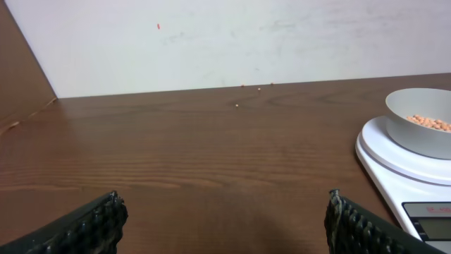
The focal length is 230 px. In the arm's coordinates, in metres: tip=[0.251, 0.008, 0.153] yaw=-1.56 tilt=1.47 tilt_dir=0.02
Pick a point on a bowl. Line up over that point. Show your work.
Bowl: pixel (423, 101)
Where the gripper would land: below the picture
Gap right in the picture ≈ 0.281 m
Gap up in the picture ≈ 0.240 m
Picture right, in the arm's axes = (cos(yaw), sin(yaw)) = (cos(-1.56), sin(-1.56)) = (0.011, -1.000)
Picture up, in the arm's axes = (-sin(yaw), cos(yaw)) = (1.000, 0.011)
Move = gap right · picture right + gap up · picture up = 0.281 · (0.011, -1.000) + 0.240 · (1.000, 0.011) = (0.243, -0.278) m
Target = tip + move = (0.251, 0.008) + (0.243, -0.278) = (0.494, -0.270) m
Length of the move = √(0.243² + (-0.278)²) = 0.369 m
Already lined up (within 0.02 m)? 0.369 ≥ 0.02, so no
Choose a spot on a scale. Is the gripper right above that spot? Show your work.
Scale: pixel (411, 176)
Where the gripper would land: below the picture
Gap right in the picture ≈ 0.206 m
Gap up in the picture ≈ 0.136 m
Picture right, in the arm's axes = (cos(yaw), sin(yaw)) = (cos(-1.56), sin(-1.56)) = (0.011, -1.000)
Picture up, in the arm's axes = (-sin(yaw), cos(yaw)) = (1.000, 0.011)
Move = gap right · picture right + gap up · picture up = 0.206 · (0.011, -1.000) + 0.136 · (1.000, 0.011) = (0.138, -0.205) m
Target = tip + move = (0.251, 0.008) + (0.138, -0.205) = (0.389, -0.197) m
Length of the move = √(0.138² + (-0.205)²) = 0.247 m
Lined up (within 0.02 m)? 0.247 ≥ 0.02, so no
